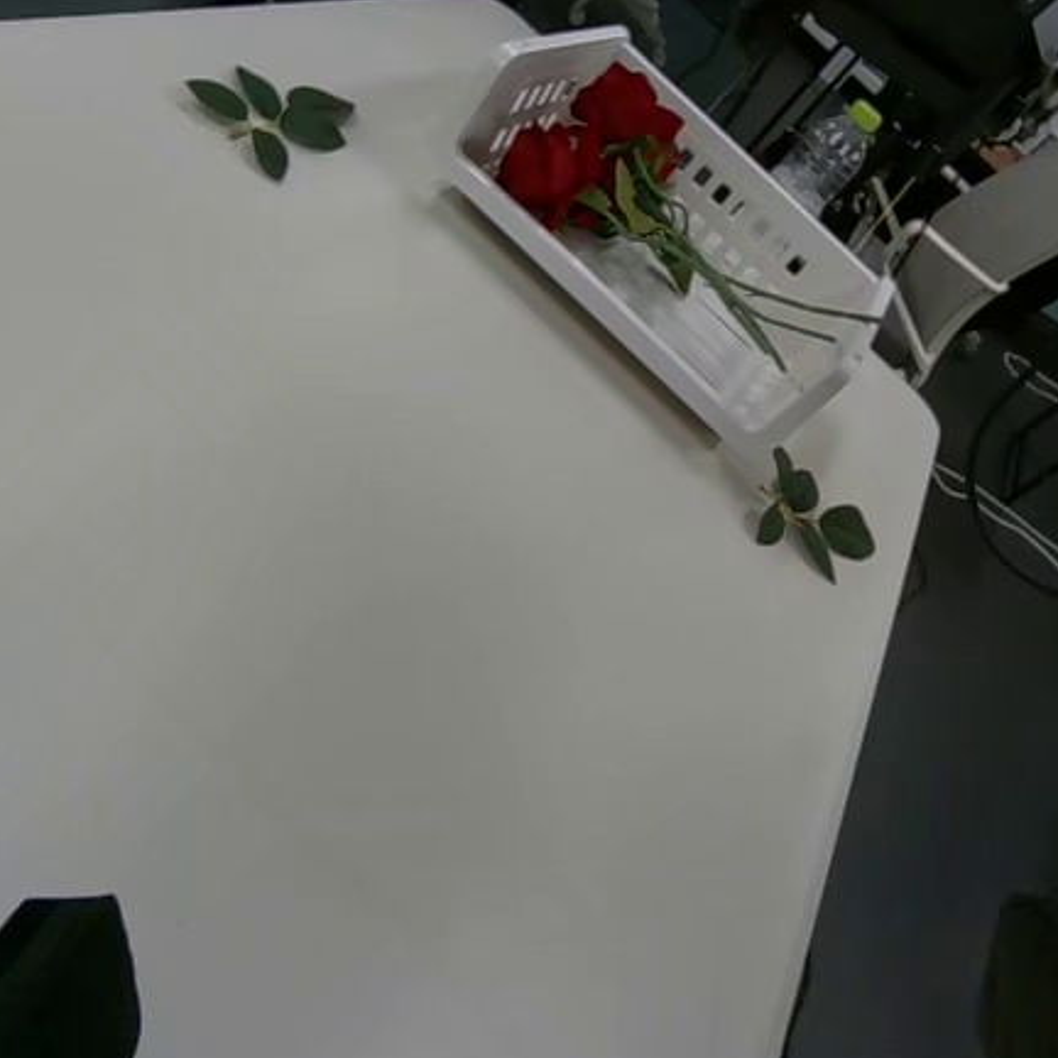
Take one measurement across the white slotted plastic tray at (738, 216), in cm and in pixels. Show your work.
True size ≈ 35.8 cm
Opposite edges: (494, 67), (838, 391)
Apparent size = √((838 - 494)² + (391 - 67)²) = 473 px
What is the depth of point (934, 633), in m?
2.263
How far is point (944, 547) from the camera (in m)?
2.561
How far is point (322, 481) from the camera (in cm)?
52.2
